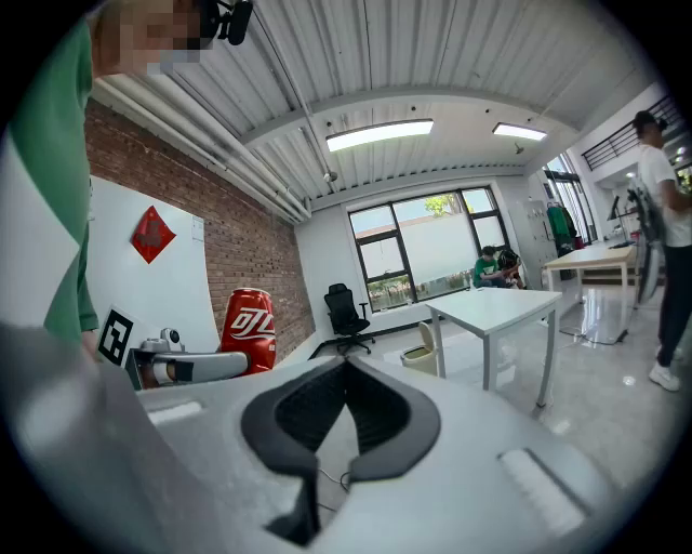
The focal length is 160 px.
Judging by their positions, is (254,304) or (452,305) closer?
(254,304)

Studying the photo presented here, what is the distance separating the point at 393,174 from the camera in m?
2.740

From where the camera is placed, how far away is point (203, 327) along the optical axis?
0.522m

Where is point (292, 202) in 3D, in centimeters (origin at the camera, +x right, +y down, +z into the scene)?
(-90.0, -124.7, 248.3)

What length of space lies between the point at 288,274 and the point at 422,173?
10.404 ft

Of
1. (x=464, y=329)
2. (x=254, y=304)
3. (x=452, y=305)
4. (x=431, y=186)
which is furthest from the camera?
(x=431, y=186)

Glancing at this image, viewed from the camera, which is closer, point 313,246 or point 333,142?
point 333,142

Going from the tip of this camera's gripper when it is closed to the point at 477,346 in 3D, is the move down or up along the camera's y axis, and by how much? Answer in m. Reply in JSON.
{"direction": "down", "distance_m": 0.753}

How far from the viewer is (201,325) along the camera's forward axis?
20.28 inches

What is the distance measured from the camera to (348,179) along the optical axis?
2661 millimetres

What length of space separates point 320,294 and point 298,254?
0.894m

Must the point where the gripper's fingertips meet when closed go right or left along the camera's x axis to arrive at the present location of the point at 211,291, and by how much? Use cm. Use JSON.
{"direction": "left", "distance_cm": 110.9}

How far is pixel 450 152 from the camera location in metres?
2.151

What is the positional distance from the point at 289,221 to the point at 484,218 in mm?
4255

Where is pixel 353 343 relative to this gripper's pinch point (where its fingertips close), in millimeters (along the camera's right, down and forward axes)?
(103, 996, 2422)

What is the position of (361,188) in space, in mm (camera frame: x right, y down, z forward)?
(282, -1729, 2916)

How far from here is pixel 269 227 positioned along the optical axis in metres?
2.247

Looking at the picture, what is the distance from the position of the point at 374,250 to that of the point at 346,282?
2.952 ft

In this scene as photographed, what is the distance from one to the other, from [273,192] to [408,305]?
3.020 metres

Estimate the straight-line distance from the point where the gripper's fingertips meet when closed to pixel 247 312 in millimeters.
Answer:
118

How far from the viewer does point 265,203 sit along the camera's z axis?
216.9 cm

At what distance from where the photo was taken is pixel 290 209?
2482 mm

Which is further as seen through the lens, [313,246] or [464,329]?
[313,246]

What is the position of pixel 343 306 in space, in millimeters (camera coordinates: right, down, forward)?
(-65, 489, 2790)

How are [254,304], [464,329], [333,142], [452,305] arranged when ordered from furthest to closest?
[464,329] > [333,142] > [452,305] > [254,304]

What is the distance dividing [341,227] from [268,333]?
3111 millimetres

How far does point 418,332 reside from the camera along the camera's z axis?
258.1cm
